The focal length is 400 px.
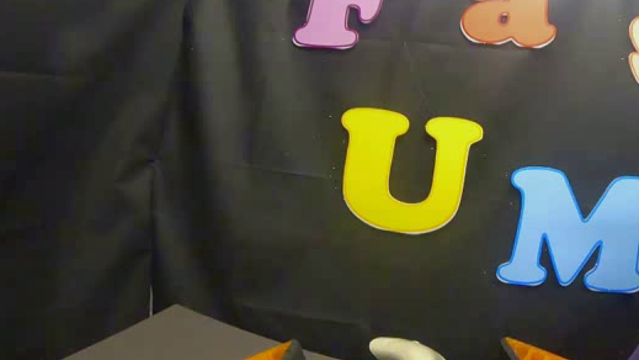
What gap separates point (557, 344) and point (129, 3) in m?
1.358

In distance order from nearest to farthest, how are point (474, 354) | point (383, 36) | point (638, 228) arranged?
point (638, 228) → point (474, 354) → point (383, 36)

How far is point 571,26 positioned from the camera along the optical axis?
769 millimetres

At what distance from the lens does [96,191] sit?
827 mm

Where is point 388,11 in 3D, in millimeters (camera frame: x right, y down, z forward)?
(152, -471, 896)

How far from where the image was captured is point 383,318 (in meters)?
0.892

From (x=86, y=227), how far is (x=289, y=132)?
54.4 cm

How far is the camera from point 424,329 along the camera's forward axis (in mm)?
859

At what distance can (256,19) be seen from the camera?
36.28 inches

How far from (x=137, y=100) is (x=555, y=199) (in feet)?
3.261

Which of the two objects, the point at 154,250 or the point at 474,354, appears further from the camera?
the point at 154,250

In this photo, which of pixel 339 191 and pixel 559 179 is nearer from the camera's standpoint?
pixel 559 179

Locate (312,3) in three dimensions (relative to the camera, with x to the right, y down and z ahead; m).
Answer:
(-0.037, -0.502, 0.923)

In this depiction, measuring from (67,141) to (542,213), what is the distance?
1053 mm

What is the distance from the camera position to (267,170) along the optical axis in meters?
0.944

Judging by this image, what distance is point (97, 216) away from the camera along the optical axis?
0.835 m

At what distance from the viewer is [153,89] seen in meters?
0.913

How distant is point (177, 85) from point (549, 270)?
3.339ft

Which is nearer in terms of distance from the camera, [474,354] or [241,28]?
[474,354]

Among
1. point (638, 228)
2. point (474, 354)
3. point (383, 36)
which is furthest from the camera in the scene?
point (383, 36)

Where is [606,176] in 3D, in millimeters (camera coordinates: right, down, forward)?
(626, -7, 728)

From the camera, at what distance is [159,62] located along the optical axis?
0.911m

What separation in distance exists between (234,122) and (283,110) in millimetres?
122
